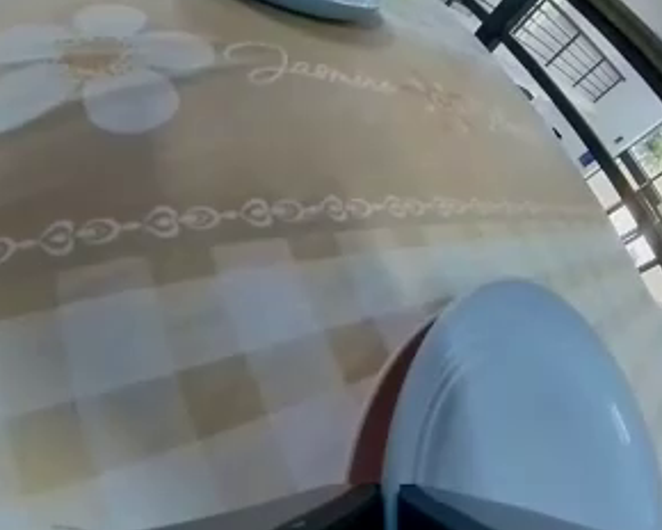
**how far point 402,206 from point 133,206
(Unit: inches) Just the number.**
6.9

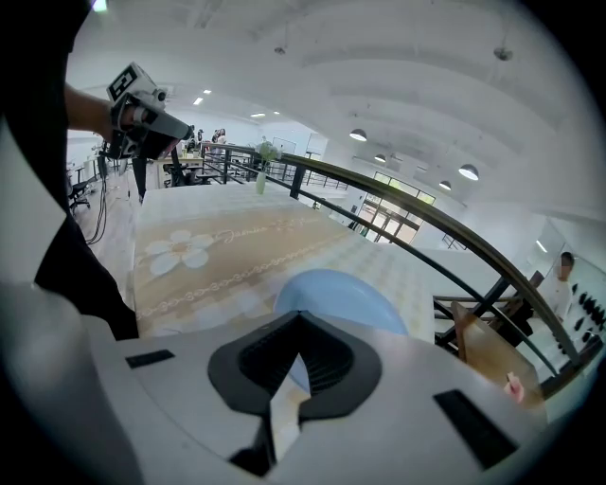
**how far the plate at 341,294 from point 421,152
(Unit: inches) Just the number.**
232.0

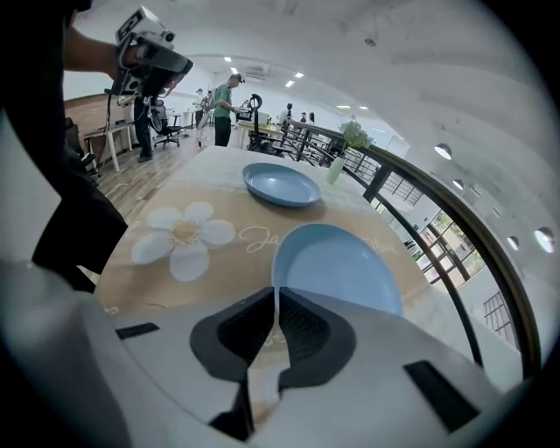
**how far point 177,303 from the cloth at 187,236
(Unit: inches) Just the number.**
4.3

